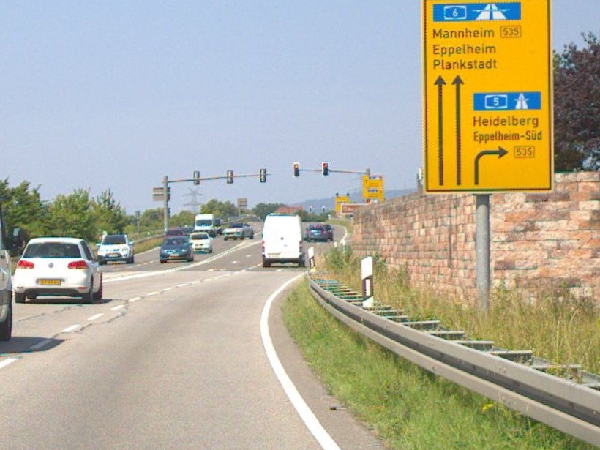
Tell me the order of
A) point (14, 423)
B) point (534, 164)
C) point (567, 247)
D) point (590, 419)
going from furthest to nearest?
point (567, 247)
point (534, 164)
point (14, 423)
point (590, 419)

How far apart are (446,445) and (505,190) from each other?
19.8 metres

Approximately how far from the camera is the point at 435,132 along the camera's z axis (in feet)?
122

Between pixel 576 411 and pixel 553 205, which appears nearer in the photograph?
pixel 576 411

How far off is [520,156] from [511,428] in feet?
68.6

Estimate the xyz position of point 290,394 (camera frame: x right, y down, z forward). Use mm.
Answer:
(-90, 1647, 24593)

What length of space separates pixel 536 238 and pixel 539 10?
5.12 m

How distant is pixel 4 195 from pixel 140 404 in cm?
1071

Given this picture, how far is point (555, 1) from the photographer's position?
37.2 meters

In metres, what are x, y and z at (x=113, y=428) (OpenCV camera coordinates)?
(-1.49, 1.62, 20.01)

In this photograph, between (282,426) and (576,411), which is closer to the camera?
(576,411)

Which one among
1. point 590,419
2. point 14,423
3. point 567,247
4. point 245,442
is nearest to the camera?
point 590,419

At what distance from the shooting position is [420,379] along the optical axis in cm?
2172

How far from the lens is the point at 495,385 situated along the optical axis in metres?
17.5

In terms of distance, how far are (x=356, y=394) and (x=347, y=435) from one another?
186 inches

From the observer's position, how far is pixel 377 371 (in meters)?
26.6

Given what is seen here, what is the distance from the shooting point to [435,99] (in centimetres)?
3728

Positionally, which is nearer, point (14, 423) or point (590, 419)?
point (590, 419)

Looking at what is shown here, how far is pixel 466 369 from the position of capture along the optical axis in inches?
756

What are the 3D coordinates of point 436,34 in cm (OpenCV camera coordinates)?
(200, -278, 3719)

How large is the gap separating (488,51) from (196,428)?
1805 cm

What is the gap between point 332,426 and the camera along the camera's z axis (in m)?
20.5

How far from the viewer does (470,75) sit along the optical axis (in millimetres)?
37312
